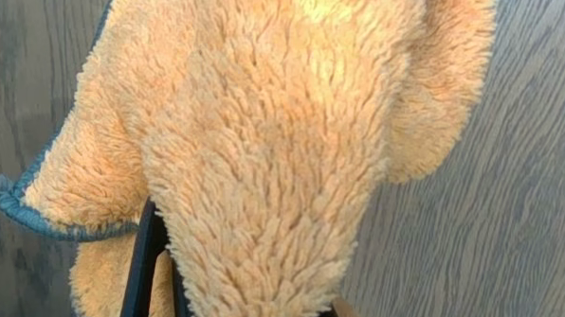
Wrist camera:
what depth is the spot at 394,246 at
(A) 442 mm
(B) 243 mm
(A)
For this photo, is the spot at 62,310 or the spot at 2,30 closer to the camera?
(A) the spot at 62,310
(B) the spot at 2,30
(B)
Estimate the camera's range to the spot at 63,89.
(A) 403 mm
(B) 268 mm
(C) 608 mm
(A)
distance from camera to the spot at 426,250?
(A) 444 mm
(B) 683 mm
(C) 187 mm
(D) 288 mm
(A)
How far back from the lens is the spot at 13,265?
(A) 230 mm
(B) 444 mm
(B)
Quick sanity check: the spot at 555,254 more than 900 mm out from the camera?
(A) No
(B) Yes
(A)
